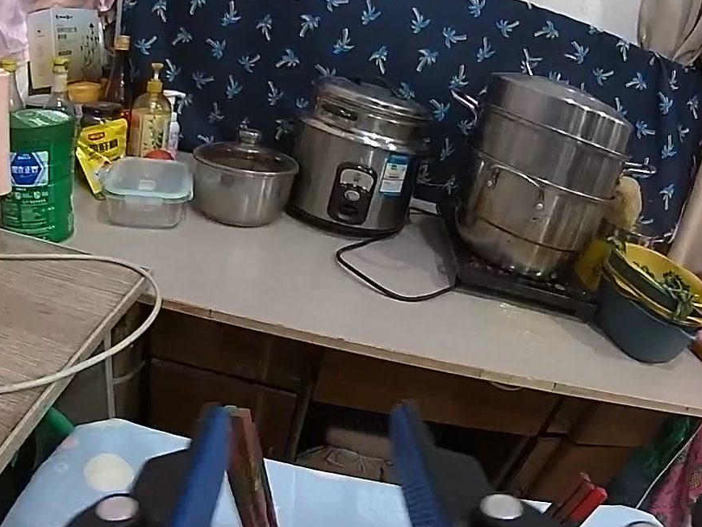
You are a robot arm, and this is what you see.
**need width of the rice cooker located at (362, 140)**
22.4 centimetres.

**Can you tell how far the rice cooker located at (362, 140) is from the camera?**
81.3 centimetres.

